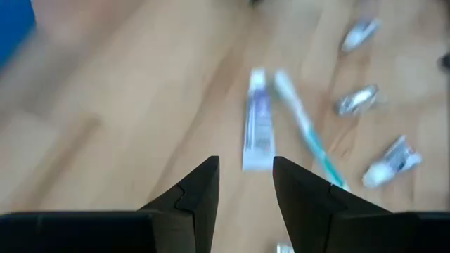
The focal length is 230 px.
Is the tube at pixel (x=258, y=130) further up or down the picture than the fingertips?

In the picture, the tube at pixel (x=258, y=130) appears further up.

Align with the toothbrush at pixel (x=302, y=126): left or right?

Looks like right.

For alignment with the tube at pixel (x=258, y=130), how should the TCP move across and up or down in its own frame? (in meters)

Move the gripper 0.022 meters right and 0.026 meters down.

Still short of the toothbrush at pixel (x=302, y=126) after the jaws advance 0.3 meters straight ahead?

nope

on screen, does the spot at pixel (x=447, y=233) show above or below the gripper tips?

The spot at pixel (x=447, y=233) appears below the gripper tips in the image.

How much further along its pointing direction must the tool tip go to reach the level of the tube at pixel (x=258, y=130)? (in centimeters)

12.2 centimeters in the pointing direction.

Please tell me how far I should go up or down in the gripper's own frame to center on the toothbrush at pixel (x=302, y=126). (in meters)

Move the gripper 0.028 meters down.

